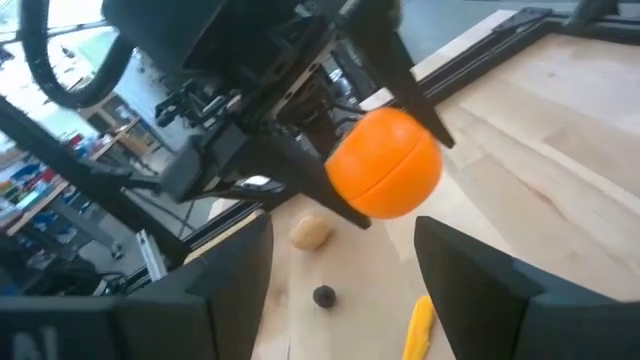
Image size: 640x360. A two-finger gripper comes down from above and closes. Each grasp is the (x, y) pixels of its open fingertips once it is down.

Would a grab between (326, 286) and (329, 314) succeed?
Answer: Yes

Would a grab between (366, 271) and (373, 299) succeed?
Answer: No

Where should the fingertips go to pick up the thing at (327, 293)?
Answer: [[322, 283], [333, 317]]

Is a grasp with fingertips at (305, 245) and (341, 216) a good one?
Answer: No

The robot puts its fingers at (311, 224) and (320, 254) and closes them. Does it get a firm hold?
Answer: Yes

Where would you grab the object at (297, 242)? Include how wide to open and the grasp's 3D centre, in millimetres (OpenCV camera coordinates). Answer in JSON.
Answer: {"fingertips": [[295, 255], [336, 222]], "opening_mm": 69, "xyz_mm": [-4, 82, 427]}

